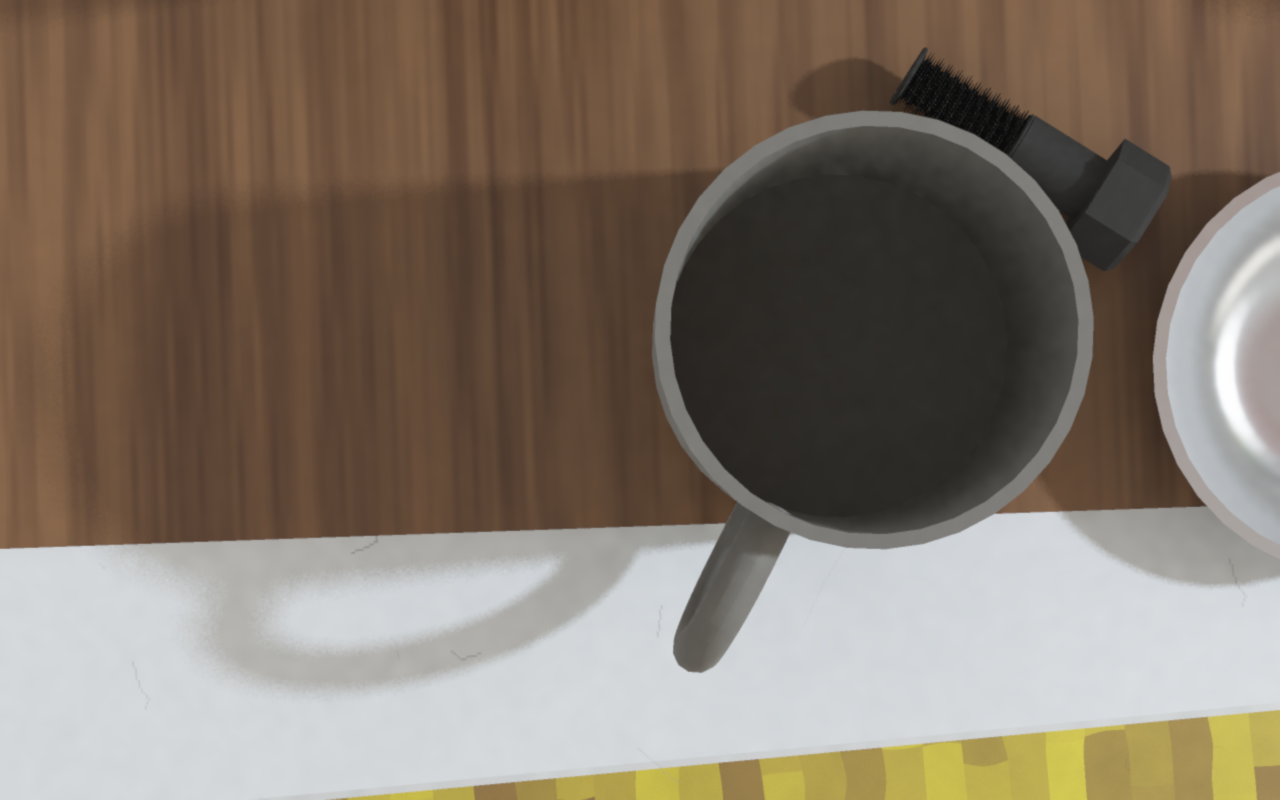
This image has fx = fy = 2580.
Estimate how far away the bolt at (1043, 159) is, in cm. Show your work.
Real size: about 6.5 cm
Opposite edges: (906, 74), (1147, 225)
Size in the image = sqrt((1147 - 906)^2 + (225 - 74)^2) = 284 px
Distance = focal length * real size / size in the image = 2580 * 6.5 / 284 = 59.0 cm
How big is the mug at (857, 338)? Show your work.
Real size: about 8.7 cm
Opposite edges: (677, 437), (1065, 225)
Size in the image = sqrt((1065 - 677)^2 + (437 - 225)^2) = 442 px
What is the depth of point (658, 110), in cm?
61.0
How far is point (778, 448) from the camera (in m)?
0.606
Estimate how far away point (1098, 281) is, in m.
0.610
